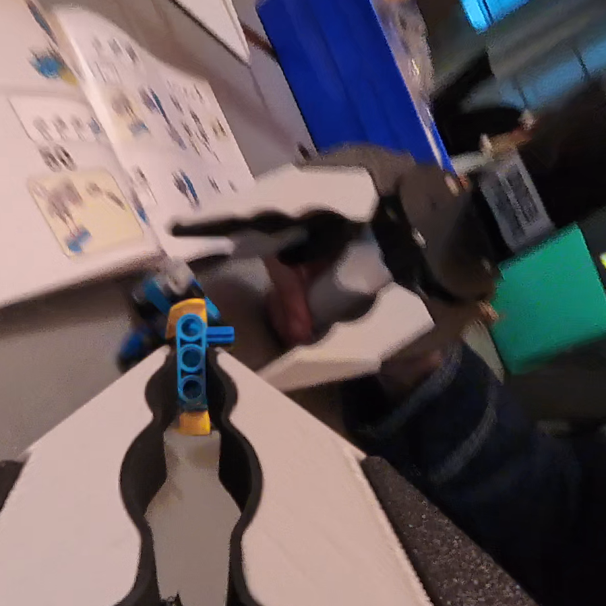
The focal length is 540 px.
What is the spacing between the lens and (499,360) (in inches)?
61.61

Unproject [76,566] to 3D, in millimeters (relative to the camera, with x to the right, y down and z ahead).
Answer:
(-31, 36, 65)

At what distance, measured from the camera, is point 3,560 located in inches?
2.52

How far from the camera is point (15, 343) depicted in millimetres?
166

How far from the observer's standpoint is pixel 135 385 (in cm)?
11.0

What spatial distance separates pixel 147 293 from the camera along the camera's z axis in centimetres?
21.7

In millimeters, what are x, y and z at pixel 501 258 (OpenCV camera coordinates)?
(95, -18, 302)

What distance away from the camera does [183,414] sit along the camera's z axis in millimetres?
147

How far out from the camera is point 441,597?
0.229ft

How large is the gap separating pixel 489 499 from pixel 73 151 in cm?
32.0

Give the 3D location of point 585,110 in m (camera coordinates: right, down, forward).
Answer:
(0.101, -0.067, 0.242)

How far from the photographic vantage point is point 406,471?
37.3 cm

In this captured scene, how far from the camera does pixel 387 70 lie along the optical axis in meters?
0.605
